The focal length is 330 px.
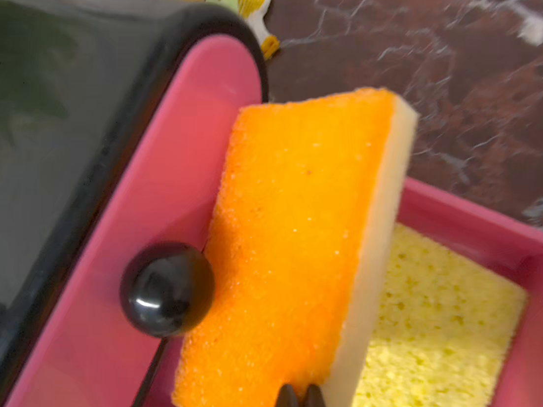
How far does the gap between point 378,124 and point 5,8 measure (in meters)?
0.172

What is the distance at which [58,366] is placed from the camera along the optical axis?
105 mm

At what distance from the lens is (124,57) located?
0.114 metres

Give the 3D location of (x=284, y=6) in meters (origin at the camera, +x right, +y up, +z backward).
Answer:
(0.015, 0.195, -0.357)

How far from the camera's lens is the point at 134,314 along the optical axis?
0.356ft

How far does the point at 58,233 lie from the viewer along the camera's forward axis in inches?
3.93

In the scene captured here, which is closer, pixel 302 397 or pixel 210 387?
pixel 302 397

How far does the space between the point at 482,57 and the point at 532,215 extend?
0.125 m

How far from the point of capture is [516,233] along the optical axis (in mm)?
156

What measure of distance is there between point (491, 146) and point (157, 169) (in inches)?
9.11

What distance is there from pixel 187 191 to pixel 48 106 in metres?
0.053

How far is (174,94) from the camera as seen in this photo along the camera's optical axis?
11.2 cm

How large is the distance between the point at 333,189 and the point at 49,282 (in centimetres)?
8.4

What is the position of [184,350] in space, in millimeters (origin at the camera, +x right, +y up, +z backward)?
(-34, -54, -133)

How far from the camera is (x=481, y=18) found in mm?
264

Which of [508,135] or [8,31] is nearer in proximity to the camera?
[8,31]

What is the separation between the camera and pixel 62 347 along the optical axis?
0.104m

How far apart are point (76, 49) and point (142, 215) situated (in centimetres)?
6.3

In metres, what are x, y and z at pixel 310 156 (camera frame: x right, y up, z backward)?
(0.013, 0.014, -0.106)

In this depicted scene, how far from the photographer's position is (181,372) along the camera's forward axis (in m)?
0.130

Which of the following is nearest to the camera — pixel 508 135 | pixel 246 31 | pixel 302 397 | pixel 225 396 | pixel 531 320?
pixel 302 397

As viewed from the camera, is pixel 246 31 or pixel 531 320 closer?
pixel 246 31

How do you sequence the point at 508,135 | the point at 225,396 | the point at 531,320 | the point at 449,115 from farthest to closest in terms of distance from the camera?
1. the point at 449,115
2. the point at 508,135
3. the point at 531,320
4. the point at 225,396
